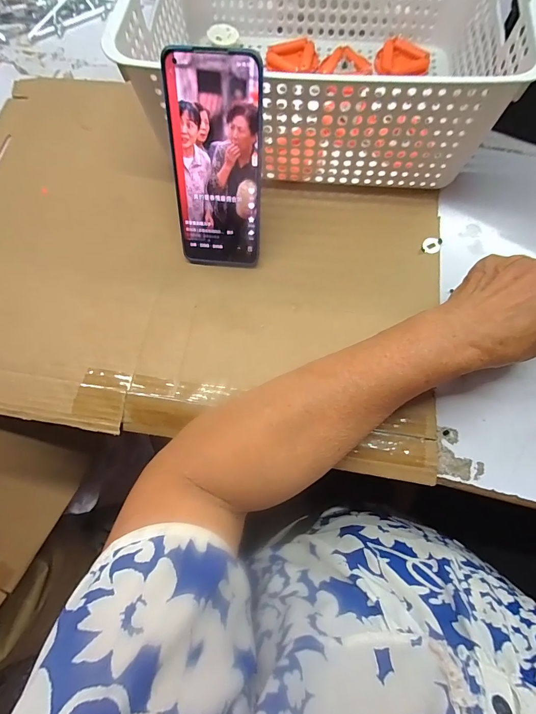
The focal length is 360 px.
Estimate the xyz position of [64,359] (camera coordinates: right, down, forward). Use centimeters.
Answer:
(-19.2, 0.3, 34.0)

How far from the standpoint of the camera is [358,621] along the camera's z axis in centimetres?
22.4

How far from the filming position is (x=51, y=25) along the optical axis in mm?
493

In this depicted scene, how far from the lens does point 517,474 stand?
299mm

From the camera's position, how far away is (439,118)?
0.303 meters

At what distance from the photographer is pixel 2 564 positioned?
1.824 ft

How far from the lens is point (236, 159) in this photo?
30.2cm

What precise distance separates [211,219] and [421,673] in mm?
363

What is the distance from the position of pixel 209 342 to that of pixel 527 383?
0.292 metres

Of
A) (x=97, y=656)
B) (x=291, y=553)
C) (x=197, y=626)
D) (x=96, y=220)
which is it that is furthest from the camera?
(x=96, y=220)

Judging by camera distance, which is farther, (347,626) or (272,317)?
(272,317)

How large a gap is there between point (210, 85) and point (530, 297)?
0.932 ft

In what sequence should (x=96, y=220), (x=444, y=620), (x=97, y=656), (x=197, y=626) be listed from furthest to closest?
(x=96, y=220)
(x=444, y=620)
(x=197, y=626)
(x=97, y=656)

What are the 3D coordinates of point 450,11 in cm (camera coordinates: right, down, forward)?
(21.0, -39.7, 41.4)

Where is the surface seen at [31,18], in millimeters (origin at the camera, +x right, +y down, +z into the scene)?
(-331, -474, 504)

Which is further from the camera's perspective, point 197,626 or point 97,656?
point 197,626

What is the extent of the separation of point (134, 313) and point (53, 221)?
0.492ft

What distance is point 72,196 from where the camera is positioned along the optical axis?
0.400 meters

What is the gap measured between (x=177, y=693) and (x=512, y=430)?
0.307 m

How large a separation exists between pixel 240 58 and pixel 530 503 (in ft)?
1.344

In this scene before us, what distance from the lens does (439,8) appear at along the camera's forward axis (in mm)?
416

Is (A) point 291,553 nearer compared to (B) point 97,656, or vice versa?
(B) point 97,656

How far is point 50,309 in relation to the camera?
0.356 meters
